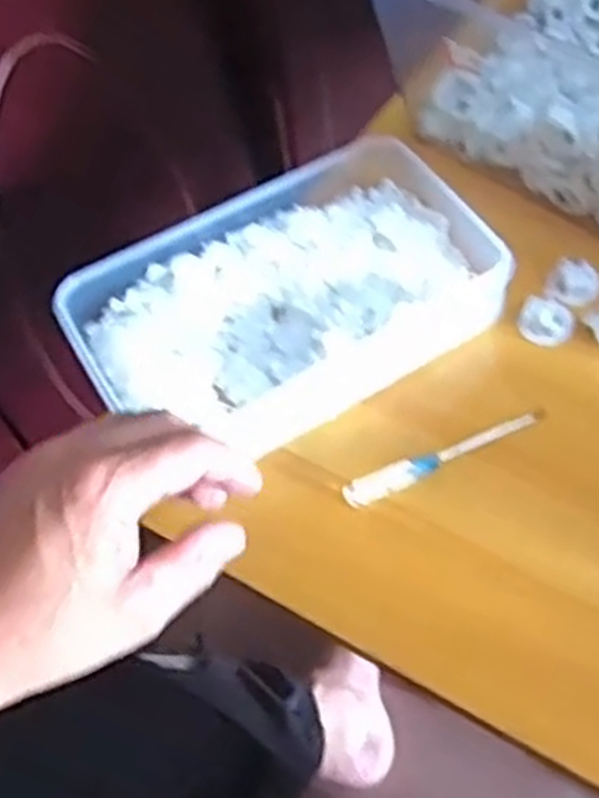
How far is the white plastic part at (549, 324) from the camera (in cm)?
58.7
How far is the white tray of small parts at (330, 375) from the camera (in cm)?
58.6
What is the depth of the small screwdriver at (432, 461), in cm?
53.9
